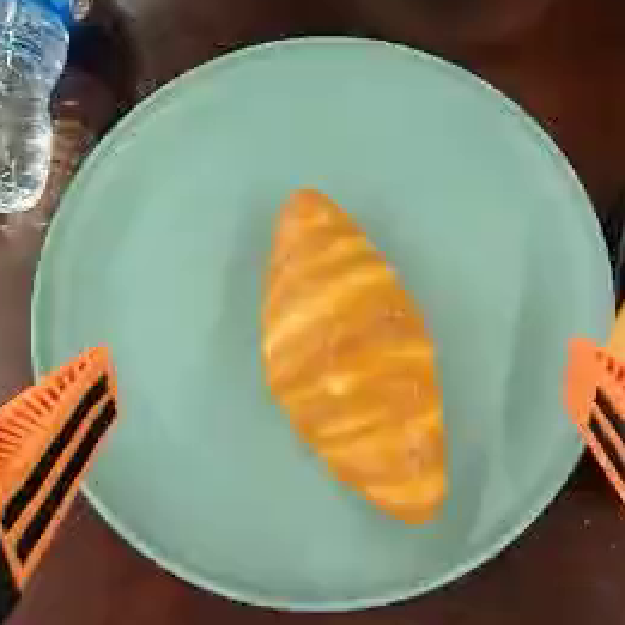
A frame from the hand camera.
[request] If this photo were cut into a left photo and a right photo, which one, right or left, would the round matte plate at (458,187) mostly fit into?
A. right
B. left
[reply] A
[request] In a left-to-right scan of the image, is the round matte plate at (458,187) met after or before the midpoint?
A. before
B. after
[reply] B
